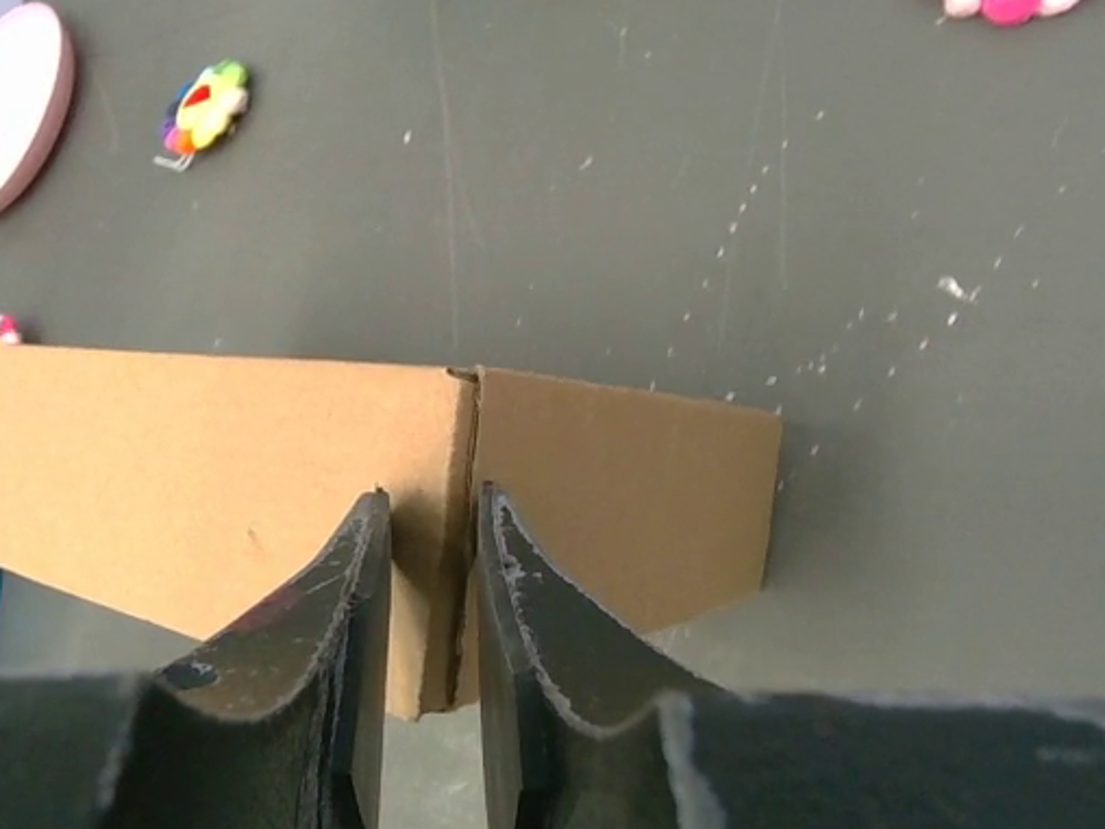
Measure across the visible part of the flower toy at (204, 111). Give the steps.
Actual span ~ 7.0 cm
Opposite edges: (165, 146), (247, 75)
Span in the image = sqrt((247 - 165)**2 + (146 - 75)**2) = 108 px
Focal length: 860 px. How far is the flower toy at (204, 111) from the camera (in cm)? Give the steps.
Distance = focal length * actual span / span in the image = 860 * 7.0 / 108 = 55.7 cm
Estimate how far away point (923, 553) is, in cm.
26.8
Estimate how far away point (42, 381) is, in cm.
22.3
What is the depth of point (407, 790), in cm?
34.6
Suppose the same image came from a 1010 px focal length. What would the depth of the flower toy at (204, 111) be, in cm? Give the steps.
Distance = focal length * actual span / span in the image = 1010 * 7.0 / 108 = 65.5 cm
